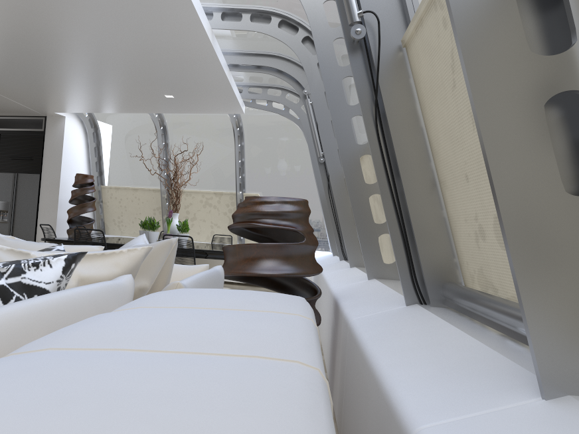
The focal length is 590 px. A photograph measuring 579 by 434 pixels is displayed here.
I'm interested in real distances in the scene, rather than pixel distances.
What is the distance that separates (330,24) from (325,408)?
195 inches

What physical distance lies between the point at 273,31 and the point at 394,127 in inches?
141

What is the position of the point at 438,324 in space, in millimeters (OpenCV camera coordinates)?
(541, 391, 2161)

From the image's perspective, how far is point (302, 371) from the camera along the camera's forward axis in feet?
2.44

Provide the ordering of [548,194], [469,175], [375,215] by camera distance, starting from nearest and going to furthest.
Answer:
[548,194] → [469,175] → [375,215]

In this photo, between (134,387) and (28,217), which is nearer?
(134,387)

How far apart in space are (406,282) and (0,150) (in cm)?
1053

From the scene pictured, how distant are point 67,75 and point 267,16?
324 centimetres

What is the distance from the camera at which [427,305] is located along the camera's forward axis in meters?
2.69

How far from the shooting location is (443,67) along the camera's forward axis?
217 cm

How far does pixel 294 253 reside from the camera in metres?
3.44

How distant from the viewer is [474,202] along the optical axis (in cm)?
219

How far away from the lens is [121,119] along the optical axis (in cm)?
1135

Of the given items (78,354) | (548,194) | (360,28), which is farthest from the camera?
(360,28)

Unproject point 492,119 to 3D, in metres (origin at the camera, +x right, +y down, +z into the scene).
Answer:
(0.41, -0.20, 1.21)

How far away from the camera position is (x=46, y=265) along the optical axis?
1.37 metres

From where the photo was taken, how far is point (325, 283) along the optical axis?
5348mm

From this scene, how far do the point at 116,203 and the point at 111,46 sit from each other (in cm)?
601

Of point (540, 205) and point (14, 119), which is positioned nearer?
point (540, 205)

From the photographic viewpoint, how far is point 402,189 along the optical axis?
9.03 feet

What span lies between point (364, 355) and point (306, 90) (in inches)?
221

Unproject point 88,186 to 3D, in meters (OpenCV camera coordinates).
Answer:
(-3.57, -0.54, 10.36)

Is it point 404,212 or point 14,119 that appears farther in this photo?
point 14,119
